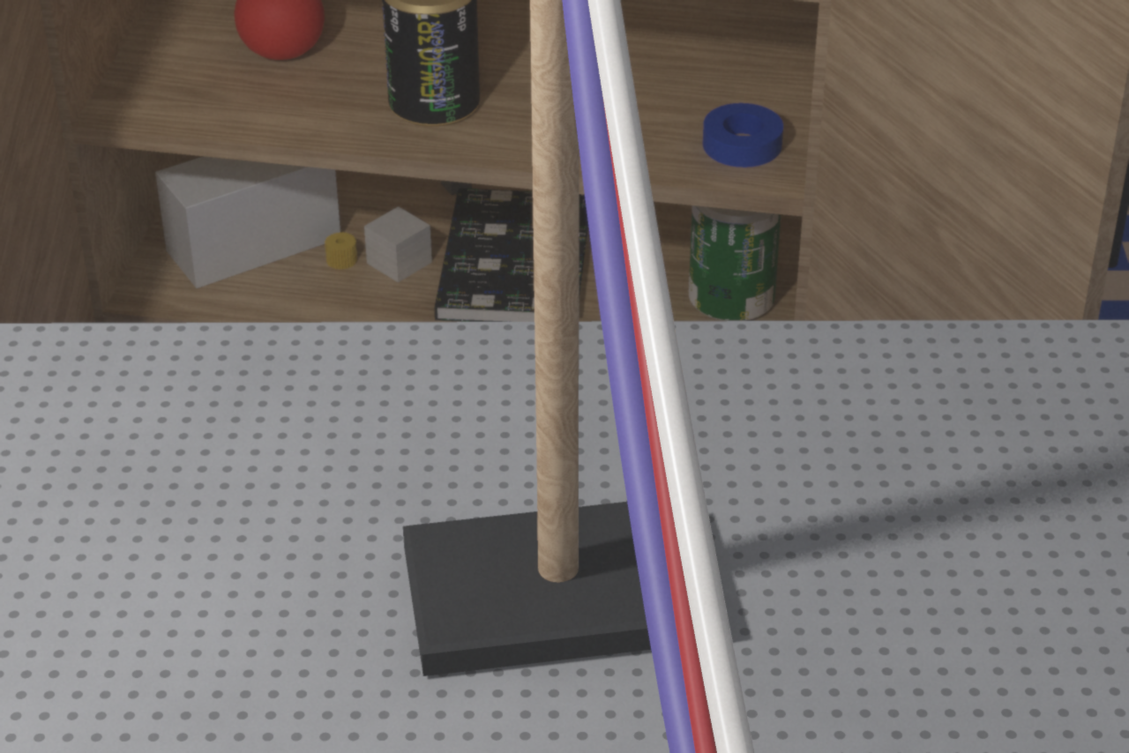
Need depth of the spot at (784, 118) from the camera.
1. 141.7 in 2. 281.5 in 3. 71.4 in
3
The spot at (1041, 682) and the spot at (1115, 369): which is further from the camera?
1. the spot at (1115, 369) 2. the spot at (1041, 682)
1
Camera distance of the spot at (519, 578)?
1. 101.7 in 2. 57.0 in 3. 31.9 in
3
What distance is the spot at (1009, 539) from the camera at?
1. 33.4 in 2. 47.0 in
1
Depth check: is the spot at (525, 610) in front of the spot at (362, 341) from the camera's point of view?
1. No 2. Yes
2
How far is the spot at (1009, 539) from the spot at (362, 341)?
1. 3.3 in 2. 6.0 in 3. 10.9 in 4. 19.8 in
3
